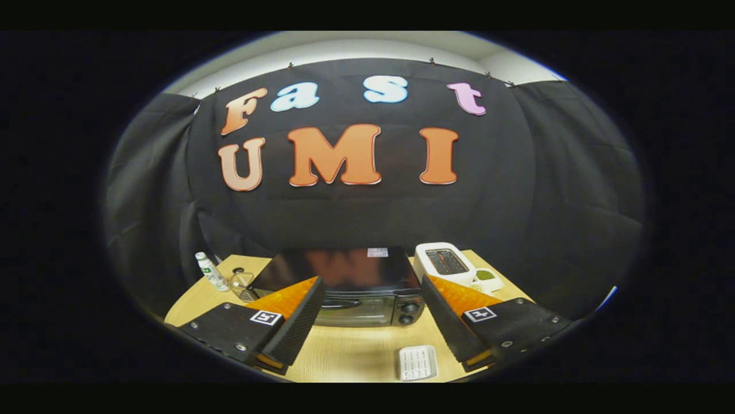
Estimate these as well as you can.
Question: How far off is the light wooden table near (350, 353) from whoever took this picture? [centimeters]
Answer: Approx. 31.1 cm

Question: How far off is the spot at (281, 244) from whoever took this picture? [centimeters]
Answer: Approx. 79.2 cm

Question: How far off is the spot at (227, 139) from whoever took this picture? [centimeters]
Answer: Approx. 63.5 cm

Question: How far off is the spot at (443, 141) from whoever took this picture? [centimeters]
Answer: Approx. 67.4 cm

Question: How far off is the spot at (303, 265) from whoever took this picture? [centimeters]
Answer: Approx. 42.4 cm

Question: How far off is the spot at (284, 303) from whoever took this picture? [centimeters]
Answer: Approx. 9.9 cm

